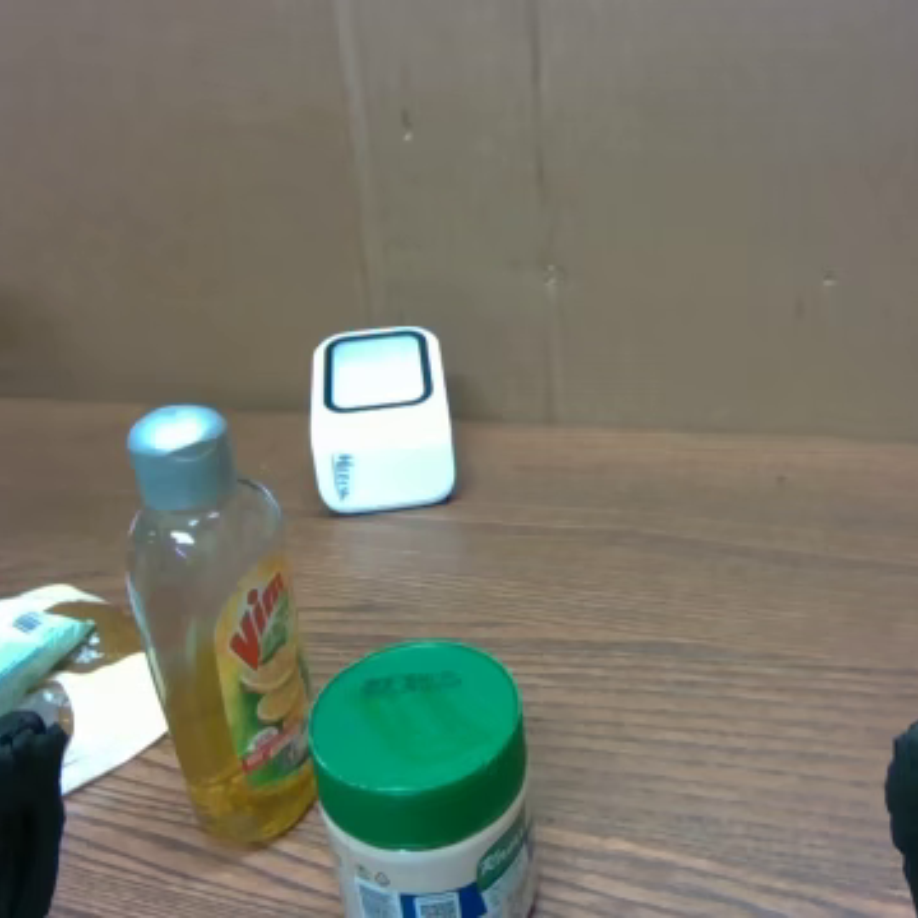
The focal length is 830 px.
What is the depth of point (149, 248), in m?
0.72
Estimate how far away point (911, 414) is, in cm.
57.1
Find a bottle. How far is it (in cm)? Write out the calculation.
Pixel: (210, 582)
Edges: (145, 636), (290, 611)
Apparent size = √((290 − 145)² + (636 − 611)²) = 147 px
Real size ≈ 4.9 cm
Depth = focal length × real size / apparent size = 830 × 4.9 / 147 = 27.7 cm
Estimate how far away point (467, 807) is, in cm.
23.0
